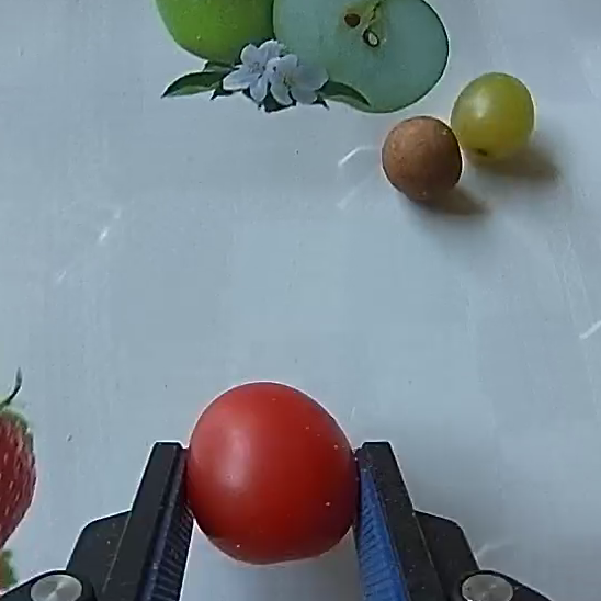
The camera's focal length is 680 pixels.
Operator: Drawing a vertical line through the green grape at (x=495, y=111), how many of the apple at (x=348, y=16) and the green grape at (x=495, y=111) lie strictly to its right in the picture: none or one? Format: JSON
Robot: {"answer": "none"}
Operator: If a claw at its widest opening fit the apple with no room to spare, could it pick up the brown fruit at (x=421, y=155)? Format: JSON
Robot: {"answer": "yes"}
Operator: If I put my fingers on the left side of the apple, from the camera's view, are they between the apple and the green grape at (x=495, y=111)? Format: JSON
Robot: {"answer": "no"}
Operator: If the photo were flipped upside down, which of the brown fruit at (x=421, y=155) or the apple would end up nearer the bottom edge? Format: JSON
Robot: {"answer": "the apple"}
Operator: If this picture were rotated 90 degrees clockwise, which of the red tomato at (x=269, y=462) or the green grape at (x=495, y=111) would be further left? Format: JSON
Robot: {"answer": "the red tomato"}
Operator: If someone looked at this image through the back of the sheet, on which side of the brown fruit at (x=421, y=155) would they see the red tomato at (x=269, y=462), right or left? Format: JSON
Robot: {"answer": "right"}
